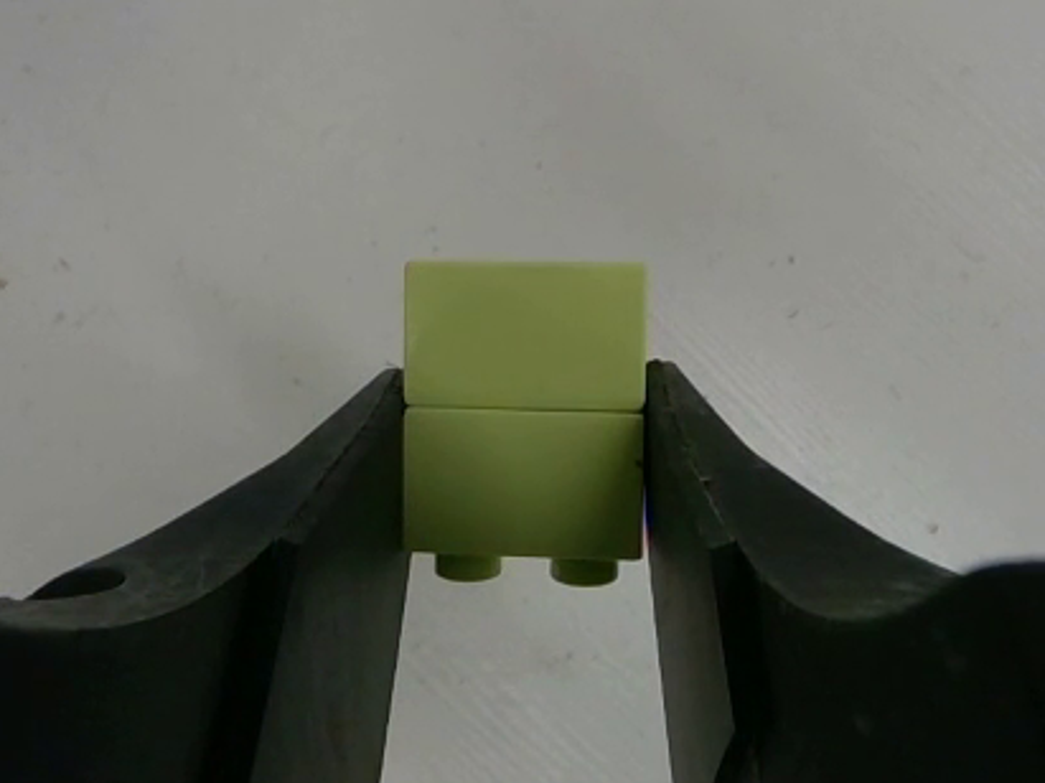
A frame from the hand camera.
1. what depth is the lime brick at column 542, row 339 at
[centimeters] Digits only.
13.1
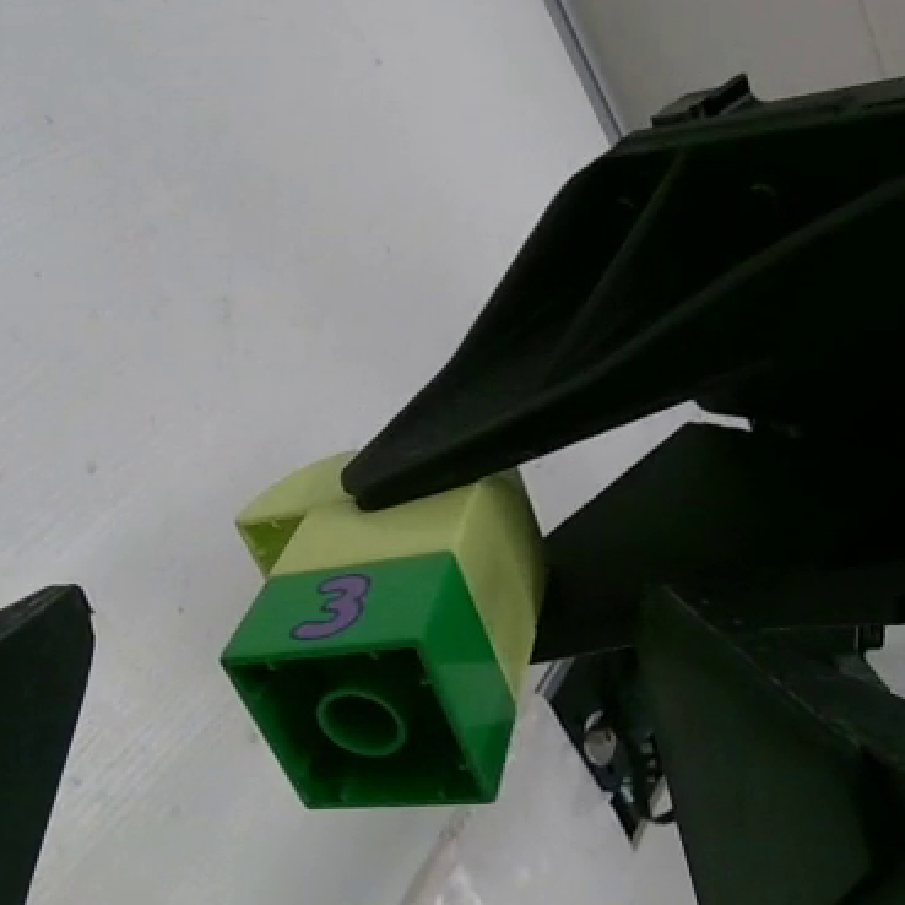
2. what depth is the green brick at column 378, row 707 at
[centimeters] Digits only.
14.0
